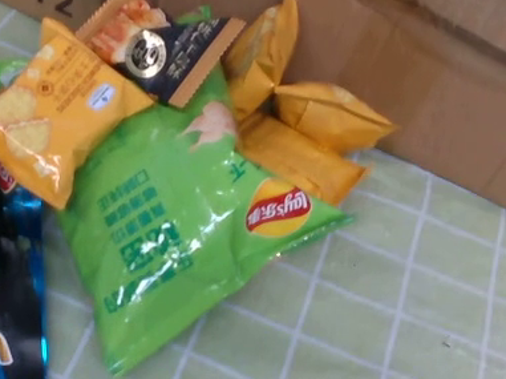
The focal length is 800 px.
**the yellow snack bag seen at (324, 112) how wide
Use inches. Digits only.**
1.3

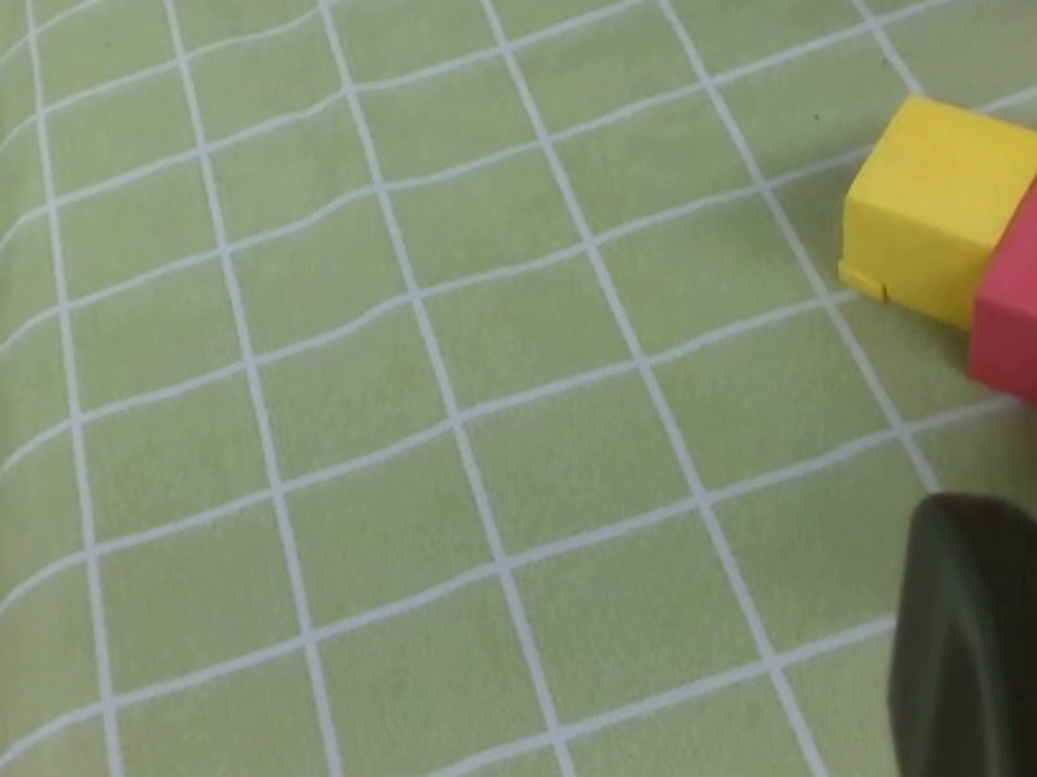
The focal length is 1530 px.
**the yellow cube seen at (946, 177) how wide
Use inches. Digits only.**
1.3

